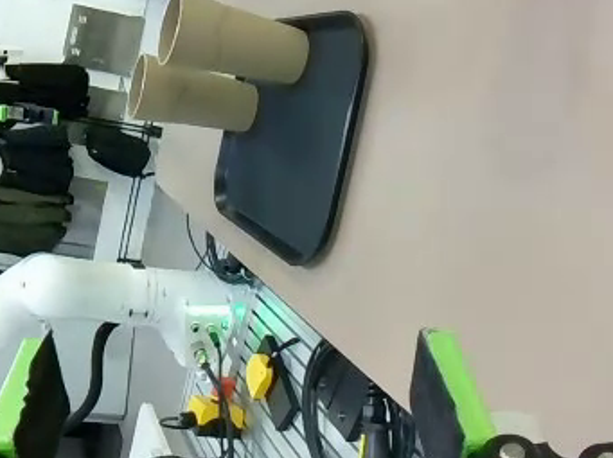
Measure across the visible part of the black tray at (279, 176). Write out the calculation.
Actual span ~ 26.5 cm
Edges: (264, 242), (318, 15)
Span in the image = sqrt((318 - 264)**2 + (242 - 15)**2) = 233 px
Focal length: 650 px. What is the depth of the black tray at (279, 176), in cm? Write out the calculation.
Distance from the camera = focal length * actual span / span in the image = 650 * 26.5 / 233 = 73.9 cm
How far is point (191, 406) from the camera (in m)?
1.08
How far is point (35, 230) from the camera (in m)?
4.20
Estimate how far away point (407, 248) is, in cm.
50.2
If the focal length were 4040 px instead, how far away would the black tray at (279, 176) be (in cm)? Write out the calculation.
Distance from the camera = focal length * actual span / span in the image = 4040 * 26.5 / 233 = 459.5 cm
